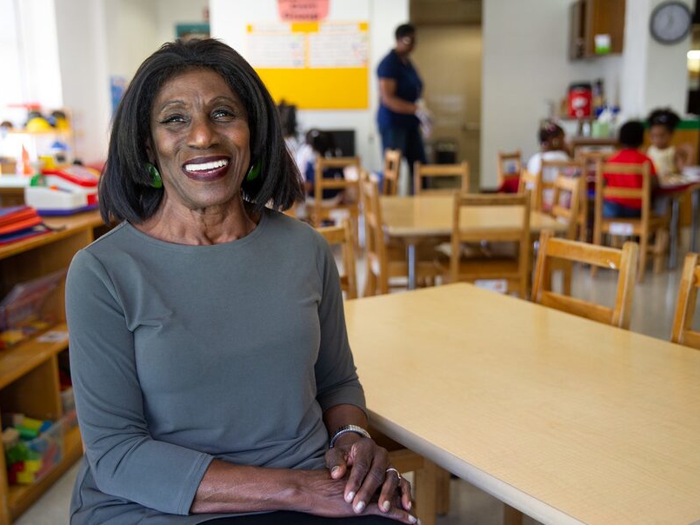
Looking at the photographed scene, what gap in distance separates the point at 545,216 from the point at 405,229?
87 cm

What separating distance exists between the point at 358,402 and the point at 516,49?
9.15 metres

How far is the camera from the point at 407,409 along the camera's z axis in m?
1.44

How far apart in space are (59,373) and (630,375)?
2314 millimetres

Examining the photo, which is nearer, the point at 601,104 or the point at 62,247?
the point at 62,247

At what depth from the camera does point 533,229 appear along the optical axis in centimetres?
350

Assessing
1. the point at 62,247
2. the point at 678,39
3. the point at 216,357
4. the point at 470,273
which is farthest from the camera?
the point at 678,39

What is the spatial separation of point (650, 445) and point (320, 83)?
6.69m

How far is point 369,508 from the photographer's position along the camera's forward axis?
4.00ft

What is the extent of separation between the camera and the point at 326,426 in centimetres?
145

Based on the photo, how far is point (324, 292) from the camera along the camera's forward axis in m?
1.45

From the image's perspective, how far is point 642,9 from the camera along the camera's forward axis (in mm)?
7685

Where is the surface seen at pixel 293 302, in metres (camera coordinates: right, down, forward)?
(-0.10, 0.07, 1.33)

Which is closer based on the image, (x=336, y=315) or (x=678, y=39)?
(x=336, y=315)

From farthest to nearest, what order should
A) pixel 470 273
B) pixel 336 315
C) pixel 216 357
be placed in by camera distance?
pixel 470 273, pixel 336 315, pixel 216 357

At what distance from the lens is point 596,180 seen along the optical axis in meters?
5.58

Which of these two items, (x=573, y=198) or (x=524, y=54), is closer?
(x=573, y=198)

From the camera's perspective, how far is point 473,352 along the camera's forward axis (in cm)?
174

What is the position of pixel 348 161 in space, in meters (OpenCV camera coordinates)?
(-0.01, -0.76, 5.53)

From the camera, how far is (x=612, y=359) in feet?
5.51

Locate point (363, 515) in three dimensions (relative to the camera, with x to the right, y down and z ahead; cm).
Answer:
(2, 42, 122)

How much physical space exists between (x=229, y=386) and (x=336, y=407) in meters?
0.28

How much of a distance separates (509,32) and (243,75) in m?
9.12
